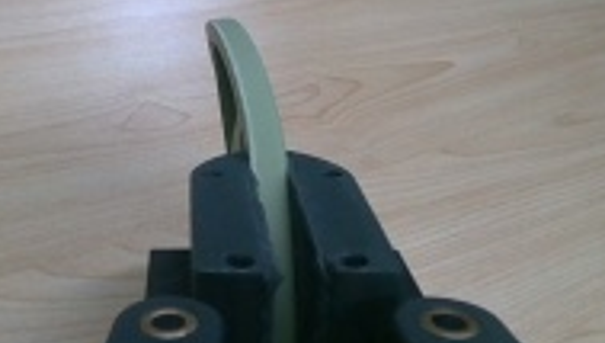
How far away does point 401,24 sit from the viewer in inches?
15.85

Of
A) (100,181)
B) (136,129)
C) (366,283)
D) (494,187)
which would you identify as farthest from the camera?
(494,187)

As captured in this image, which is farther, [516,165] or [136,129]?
[516,165]

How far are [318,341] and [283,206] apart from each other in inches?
1.05

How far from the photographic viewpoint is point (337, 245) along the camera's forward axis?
3.36 inches

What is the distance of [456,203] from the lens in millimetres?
322

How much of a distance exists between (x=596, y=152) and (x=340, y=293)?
348 mm

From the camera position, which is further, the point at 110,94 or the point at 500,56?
the point at 500,56

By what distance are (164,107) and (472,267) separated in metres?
0.143

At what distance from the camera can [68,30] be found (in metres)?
0.293

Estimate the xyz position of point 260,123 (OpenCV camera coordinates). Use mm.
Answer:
(-8, -8, 120)

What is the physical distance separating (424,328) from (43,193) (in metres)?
0.192

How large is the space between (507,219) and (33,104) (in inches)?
8.36

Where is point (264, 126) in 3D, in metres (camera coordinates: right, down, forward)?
(-0.007, -0.008, 0.120)

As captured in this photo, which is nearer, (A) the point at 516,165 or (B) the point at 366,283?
(B) the point at 366,283

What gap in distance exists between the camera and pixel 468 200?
1.074 feet

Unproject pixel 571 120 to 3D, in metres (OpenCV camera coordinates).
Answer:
(0.144, -0.028, 0.407)

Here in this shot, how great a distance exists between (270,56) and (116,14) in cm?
7.6

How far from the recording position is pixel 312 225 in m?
0.089

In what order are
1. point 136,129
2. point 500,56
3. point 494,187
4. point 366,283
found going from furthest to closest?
1. point 500,56
2. point 494,187
3. point 136,129
4. point 366,283

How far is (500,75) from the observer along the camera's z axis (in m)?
0.408

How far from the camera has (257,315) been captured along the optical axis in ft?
0.259

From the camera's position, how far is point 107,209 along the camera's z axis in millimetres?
243
